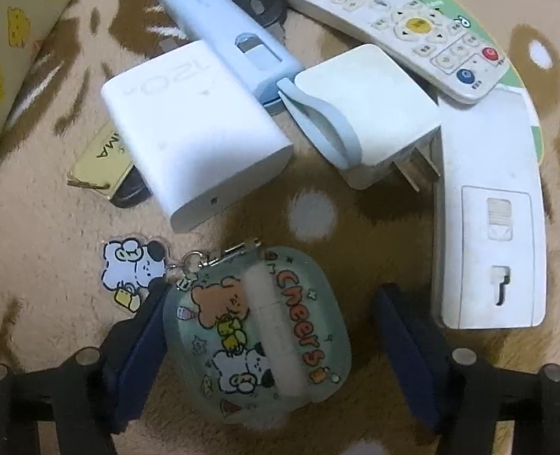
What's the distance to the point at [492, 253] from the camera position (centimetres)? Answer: 11.0 cm
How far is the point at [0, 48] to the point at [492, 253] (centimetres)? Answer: 27.0 cm
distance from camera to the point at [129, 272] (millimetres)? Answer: 127 mm
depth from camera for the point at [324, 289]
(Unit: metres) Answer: 0.103 m
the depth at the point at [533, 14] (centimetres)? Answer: 16.8 cm
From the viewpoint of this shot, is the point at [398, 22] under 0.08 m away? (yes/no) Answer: no
